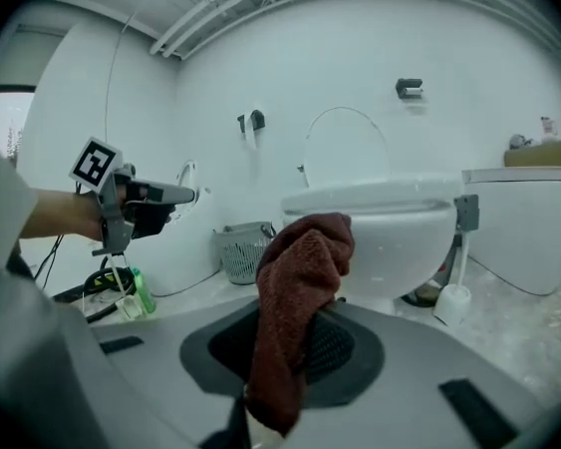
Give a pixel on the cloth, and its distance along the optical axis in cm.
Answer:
(298, 276), 8.6 cm

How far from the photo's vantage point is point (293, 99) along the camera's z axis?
892mm

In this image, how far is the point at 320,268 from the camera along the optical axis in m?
0.09

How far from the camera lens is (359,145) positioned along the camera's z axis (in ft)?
1.75

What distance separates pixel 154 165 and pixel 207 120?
0.70 meters

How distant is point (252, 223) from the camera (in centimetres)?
104.4

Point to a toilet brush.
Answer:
(452, 302)

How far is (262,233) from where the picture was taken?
0.79 meters

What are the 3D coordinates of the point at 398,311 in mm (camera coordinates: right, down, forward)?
(405, 305, 395)

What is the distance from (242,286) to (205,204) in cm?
56.4

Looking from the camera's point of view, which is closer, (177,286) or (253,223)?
(177,286)

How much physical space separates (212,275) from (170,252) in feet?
1.10

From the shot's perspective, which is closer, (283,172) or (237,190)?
(283,172)

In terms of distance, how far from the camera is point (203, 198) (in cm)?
91.1

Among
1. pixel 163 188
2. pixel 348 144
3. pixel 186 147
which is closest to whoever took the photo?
pixel 163 188

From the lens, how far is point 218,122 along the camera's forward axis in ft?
3.75

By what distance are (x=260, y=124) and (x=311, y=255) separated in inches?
47.66

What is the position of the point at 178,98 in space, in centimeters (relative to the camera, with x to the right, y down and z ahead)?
(-124.1, -151.5, 128.8)

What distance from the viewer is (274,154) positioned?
3.364ft
